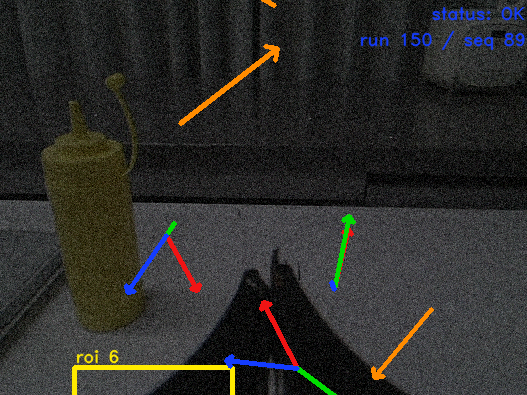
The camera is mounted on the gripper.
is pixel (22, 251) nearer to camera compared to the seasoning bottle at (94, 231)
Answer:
No
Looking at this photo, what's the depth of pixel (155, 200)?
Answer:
~621mm
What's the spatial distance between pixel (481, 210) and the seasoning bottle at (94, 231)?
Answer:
~518mm
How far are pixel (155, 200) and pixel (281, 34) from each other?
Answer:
~681mm
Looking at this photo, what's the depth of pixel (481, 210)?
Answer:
~585mm
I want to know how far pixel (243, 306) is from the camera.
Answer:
~90mm
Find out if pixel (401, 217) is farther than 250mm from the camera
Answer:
Yes
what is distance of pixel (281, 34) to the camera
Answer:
~1100mm
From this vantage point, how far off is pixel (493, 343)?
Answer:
~354mm
